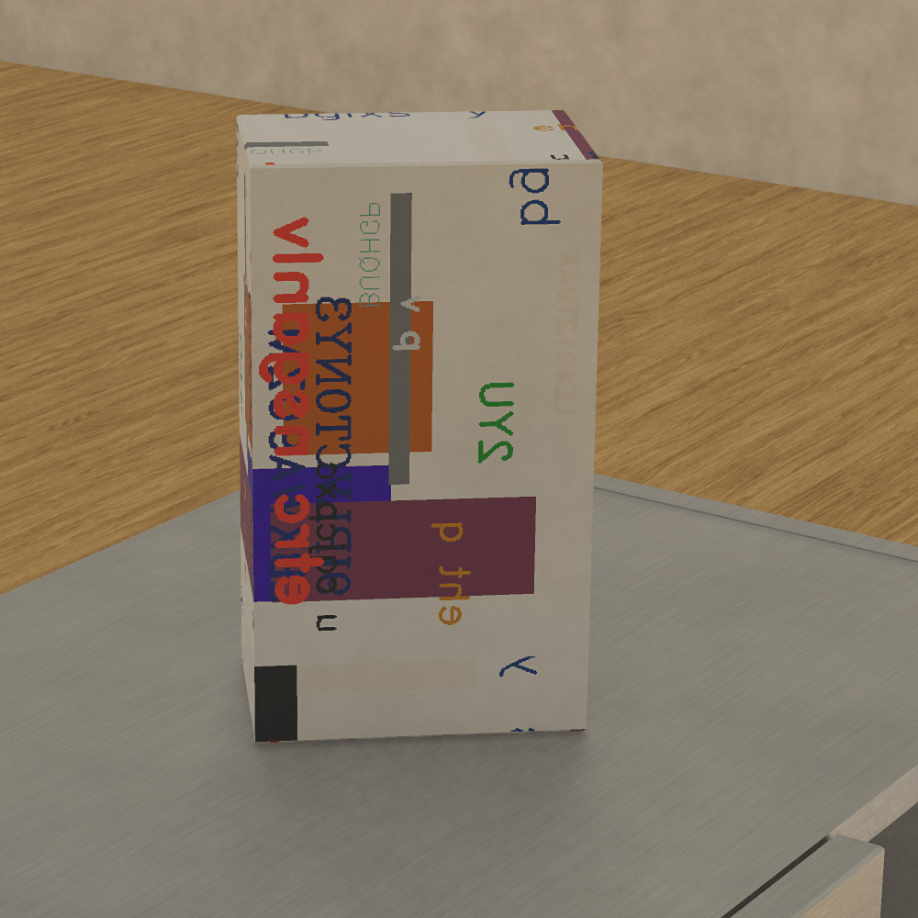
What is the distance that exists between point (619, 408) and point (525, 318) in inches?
94.62

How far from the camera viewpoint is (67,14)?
15.633 ft

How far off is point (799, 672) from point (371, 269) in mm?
190

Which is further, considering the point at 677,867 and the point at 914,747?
the point at 914,747

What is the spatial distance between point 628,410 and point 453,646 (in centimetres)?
237.1

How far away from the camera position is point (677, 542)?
3.262 ft

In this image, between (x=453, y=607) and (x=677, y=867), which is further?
(x=453, y=607)

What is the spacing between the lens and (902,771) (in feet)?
2.72

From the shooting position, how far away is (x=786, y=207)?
4.03 m

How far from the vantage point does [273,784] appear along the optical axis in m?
0.81

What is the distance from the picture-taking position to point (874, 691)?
0.88 metres

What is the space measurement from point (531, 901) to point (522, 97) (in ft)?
11.96

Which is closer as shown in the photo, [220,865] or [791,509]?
[220,865]

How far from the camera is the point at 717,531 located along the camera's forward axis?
1.00 m

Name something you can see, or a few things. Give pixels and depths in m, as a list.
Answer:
- box (416,421): 0.815 m

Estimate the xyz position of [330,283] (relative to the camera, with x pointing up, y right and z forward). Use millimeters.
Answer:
(46, -34, 799)

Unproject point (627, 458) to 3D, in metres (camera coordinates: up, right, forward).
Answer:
(0.000, 0.168, 3.053)

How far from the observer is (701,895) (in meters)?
0.76
